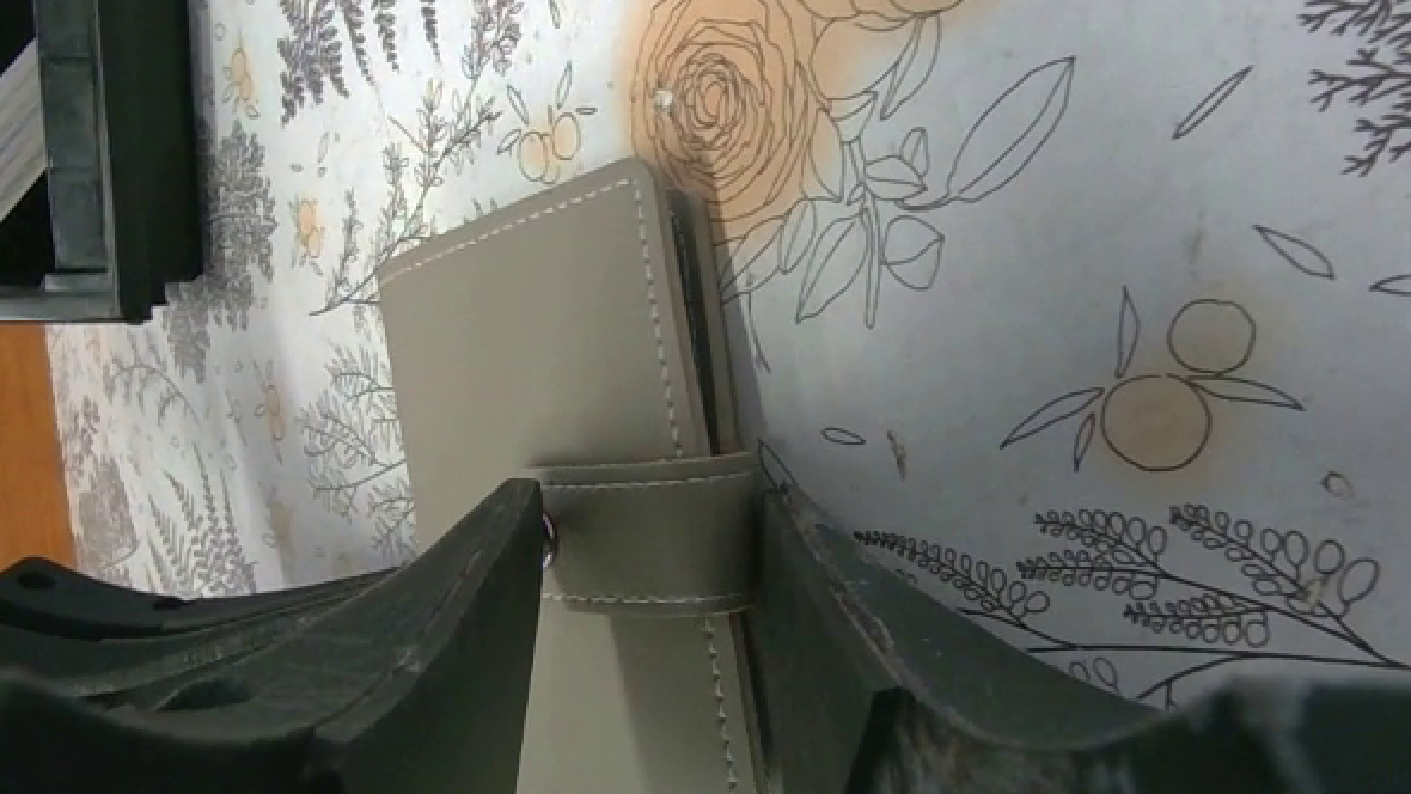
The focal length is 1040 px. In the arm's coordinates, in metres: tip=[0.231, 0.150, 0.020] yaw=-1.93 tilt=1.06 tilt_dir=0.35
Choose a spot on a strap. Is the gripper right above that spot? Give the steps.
Strap: pixel (649, 512)
Where the gripper would land: (650, 506)
Gap right in the image ~ 0.003 m
Gap up in the image ~ 0.000 m
Image right, in the arm's axes = (cos(yaw), sin(yaw)) = (cos(-1.93), sin(-1.93)) = (-0.352, -0.936)
Image up, in the arm's axes = (-sin(yaw), cos(yaw)) = (0.936, -0.352)
Move = gap right * image right + gap up * image up = 0.003 * (-0.352, -0.936) + 0.000 * (0.936, -0.352) = (-0.001, -0.003) m
New position = tip + move = (0.231, 0.150) + (-0.001, -0.003) = (0.230, 0.147) m
Distance to move = sqrt((-0.001)**2 + (-0.003)**2) = 0.003 m
Lined up (within 0.02 m)? 0.003 < 0.02, so yes
